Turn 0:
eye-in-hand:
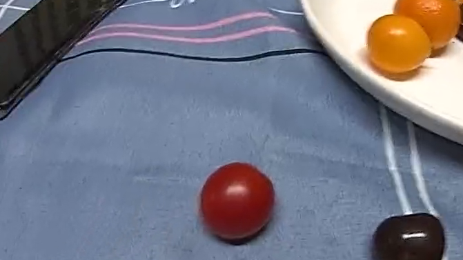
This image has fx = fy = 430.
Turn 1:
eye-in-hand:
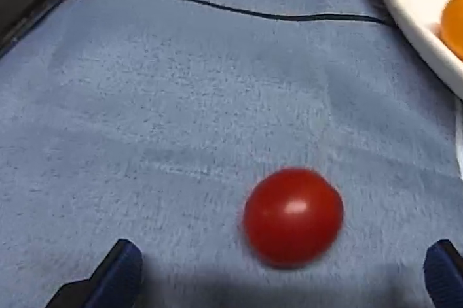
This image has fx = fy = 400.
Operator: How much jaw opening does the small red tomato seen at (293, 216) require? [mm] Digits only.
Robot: 33
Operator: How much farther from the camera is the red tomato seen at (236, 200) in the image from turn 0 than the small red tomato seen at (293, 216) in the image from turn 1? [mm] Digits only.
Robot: 53
